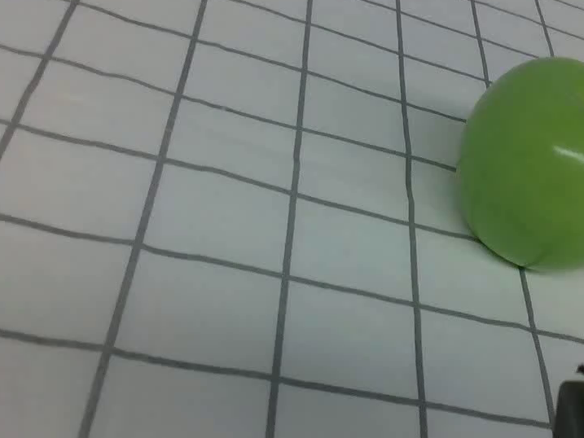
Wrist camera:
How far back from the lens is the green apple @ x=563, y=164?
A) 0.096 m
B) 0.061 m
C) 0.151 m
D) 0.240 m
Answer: D
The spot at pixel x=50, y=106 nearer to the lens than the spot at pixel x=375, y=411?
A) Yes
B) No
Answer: B
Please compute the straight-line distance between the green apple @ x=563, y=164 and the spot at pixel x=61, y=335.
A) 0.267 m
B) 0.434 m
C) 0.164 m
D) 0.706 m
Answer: C
